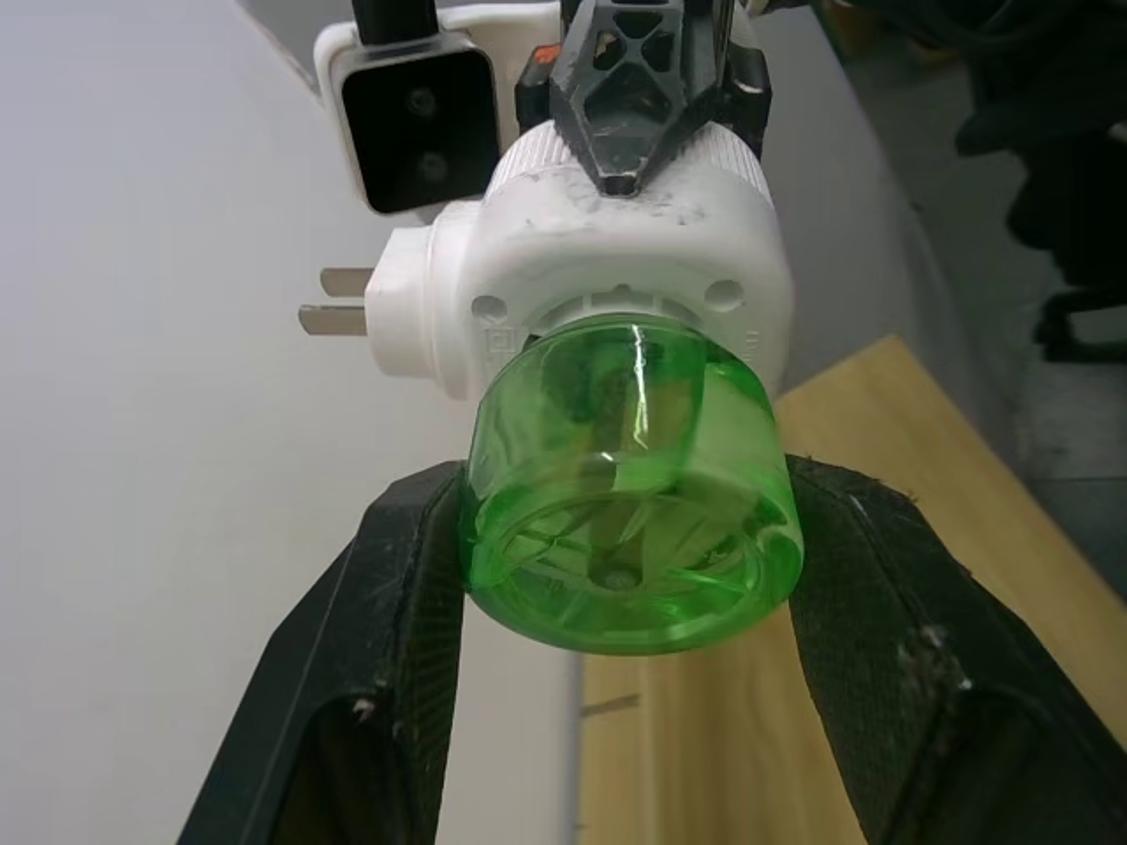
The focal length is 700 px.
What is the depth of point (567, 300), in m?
0.102
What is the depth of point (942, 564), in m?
0.069
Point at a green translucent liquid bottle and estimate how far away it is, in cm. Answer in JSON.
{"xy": [631, 523], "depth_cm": 8.1}
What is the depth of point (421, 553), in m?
0.073
